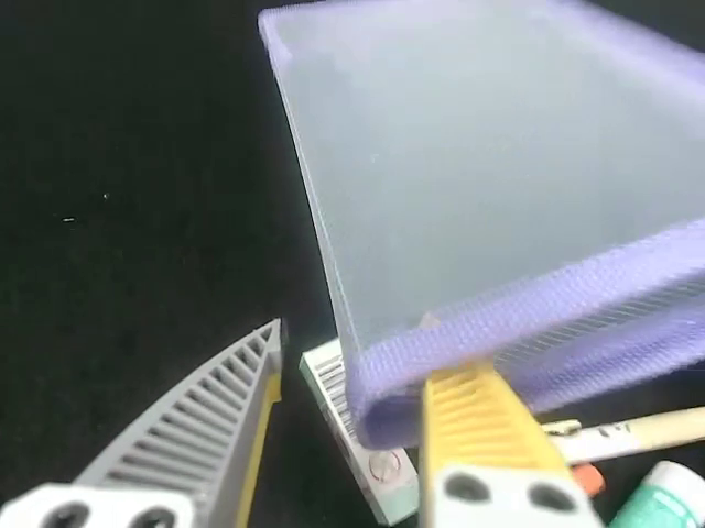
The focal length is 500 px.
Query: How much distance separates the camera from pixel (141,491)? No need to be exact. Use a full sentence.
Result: Pixel (141,491) is at a depth of 8cm.
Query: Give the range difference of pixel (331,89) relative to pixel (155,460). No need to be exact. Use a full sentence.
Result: Pixel (331,89) sits deeper in the scene than pixel (155,460), by 20cm.
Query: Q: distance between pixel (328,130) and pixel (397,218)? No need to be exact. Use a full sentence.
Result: The distance of pixel (328,130) from pixel (397,218) is about 7cm.
